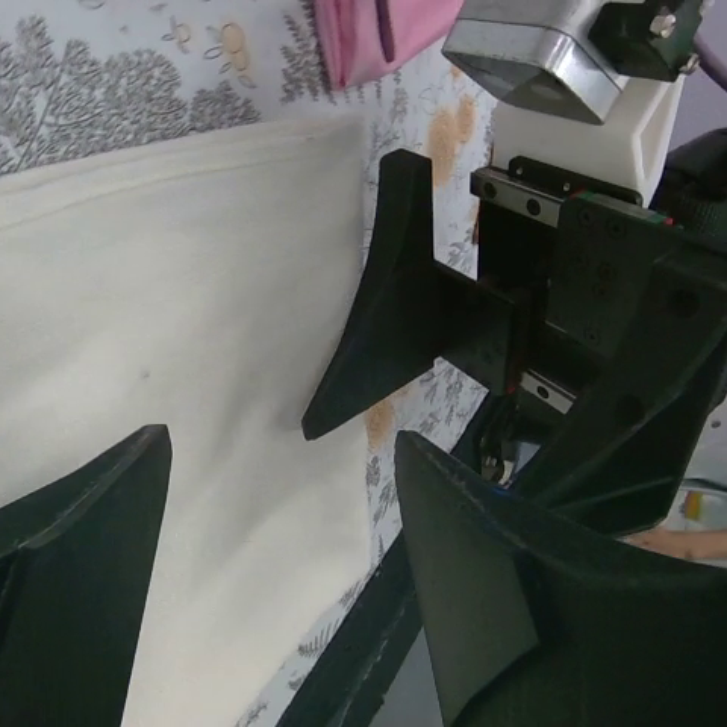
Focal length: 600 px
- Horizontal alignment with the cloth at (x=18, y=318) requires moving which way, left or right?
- Left, judging by the image.
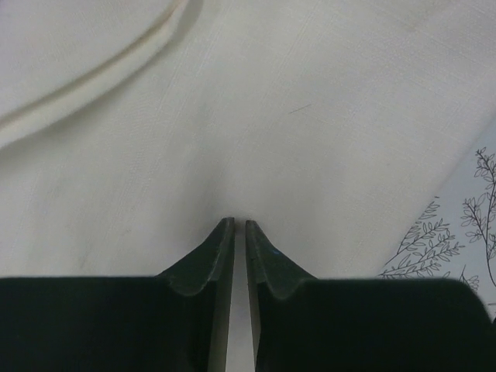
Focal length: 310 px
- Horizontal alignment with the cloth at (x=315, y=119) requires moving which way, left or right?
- Right, judging by the image.
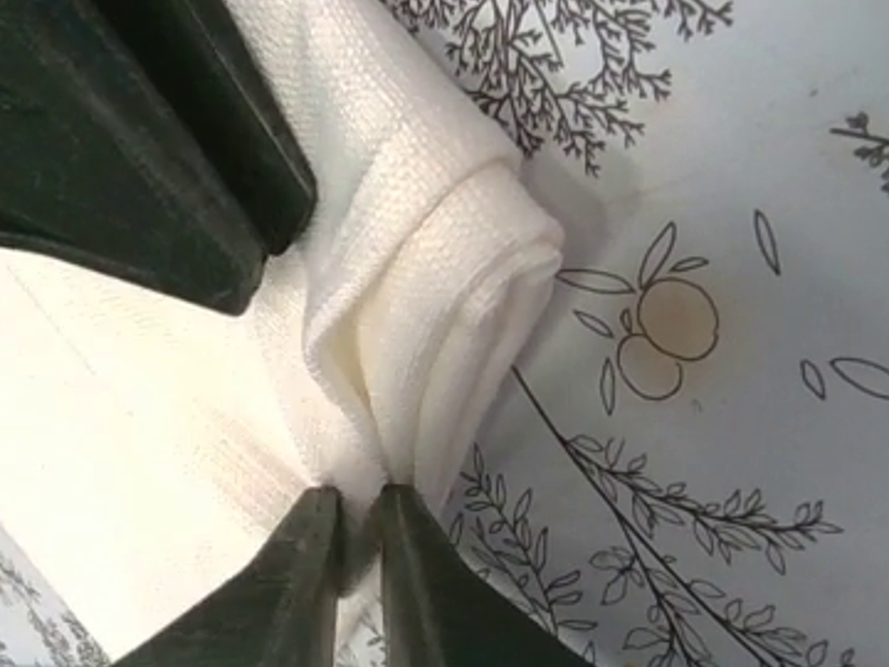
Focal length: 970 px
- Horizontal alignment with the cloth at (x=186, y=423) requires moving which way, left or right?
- Left, judging by the image.
